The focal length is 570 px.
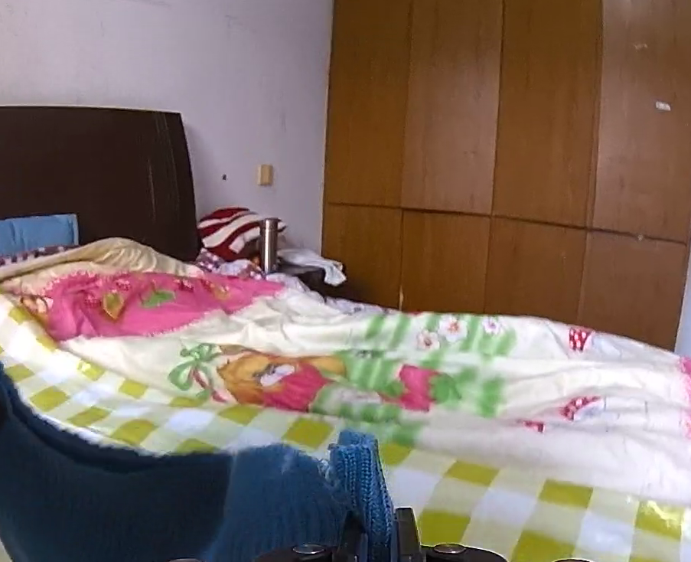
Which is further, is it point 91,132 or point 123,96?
point 123,96

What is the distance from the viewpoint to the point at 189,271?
1.695m

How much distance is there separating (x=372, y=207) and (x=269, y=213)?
0.490 m

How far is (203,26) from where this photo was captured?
197.2 centimetres

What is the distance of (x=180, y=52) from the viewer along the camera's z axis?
190.7cm

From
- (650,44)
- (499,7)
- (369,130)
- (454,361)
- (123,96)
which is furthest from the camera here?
(369,130)

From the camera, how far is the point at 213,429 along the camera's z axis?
0.750 meters

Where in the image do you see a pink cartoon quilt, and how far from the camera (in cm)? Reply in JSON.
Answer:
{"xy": [462, 377], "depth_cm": 96.8}

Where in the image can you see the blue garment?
[118,508]

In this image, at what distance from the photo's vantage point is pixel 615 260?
84.36 inches

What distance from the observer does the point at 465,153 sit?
240.0 cm

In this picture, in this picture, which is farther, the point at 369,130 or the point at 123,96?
the point at 369,130

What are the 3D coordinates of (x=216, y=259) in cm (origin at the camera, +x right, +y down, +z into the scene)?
(-43.4, -7.8, 189.2)

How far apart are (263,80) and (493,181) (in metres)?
1.059

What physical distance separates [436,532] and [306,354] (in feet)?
2.022

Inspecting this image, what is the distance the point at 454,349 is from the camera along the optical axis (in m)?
1.130

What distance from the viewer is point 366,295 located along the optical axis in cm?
275.3

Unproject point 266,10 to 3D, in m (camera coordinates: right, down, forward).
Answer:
(-0.348, -1.177, 2.253)

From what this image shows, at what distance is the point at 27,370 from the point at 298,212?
1.846 m
